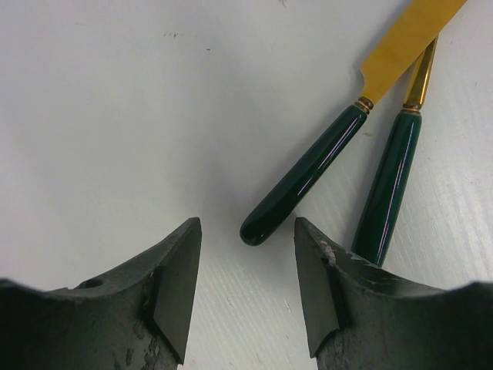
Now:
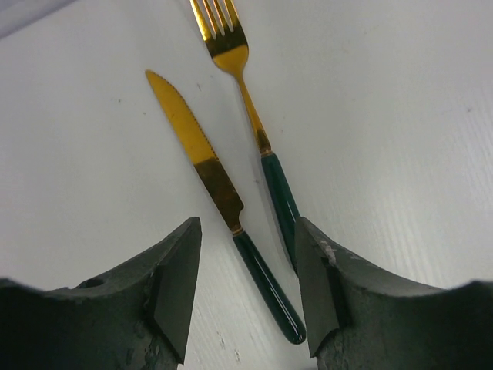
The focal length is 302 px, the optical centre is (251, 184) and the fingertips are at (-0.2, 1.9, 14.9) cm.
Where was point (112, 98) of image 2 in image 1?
[165, 33]
